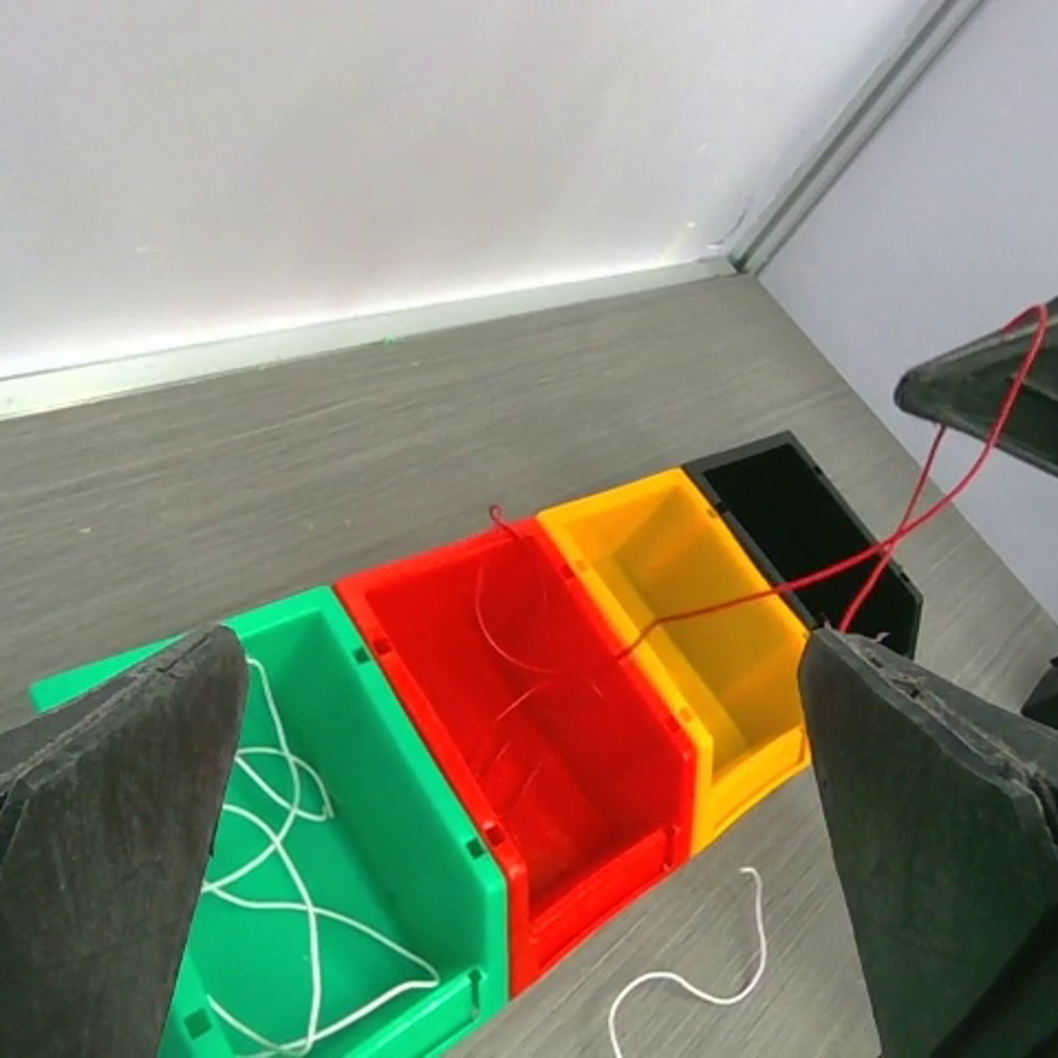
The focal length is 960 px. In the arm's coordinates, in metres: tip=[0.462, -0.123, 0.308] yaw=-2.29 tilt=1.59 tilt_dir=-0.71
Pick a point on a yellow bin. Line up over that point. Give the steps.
Yellow bin: pixel (655, 556)
Spot straight below the gripper: (195, 1054)
Error right in the image ≈ 0.200 m
Error up in the image ≈ 0.285 m
Image right, in the arm's axes = (cos(yaw), sin(yaw)) = (cos(-2.29), sin(-2.29)) = (-0.659, -0.752)
Image up, in the arm's axes = (-sin(yaw), cos(yaw)) = (0.752, -0.659)
Move = error right × image right + error up × image up = 0.200 × (-0.659, -0.752) + 0.285 × (0.752, -0.659) = (0.083, -0.338) m
Goal = tip + move = (0.462, -0.123) + (0.083, -0.338) = (0.545, -0.461) m
Distance to move = √(0.083² + (-0.338)²) = 0.348 m
Lined up to begin with (within 0.02 m)? 0.348 ≥ 0.02, so no
